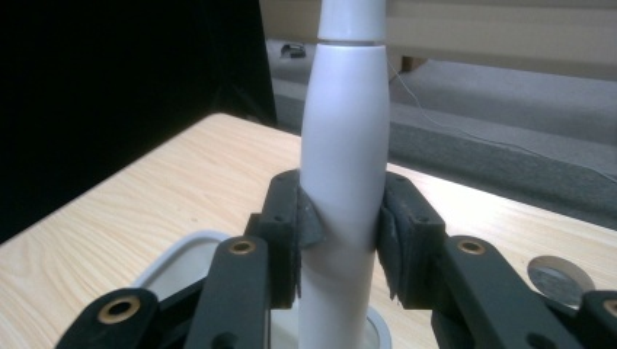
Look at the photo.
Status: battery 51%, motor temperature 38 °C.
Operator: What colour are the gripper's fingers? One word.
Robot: Black
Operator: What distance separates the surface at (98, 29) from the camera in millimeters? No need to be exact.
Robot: 817 mm
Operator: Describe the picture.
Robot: A black gripper holds a smooth, pale cylindrical object over a light wood-grain table, with a dark area on the left and a grey surface behind.
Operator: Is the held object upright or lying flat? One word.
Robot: Upright
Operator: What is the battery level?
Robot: 51%
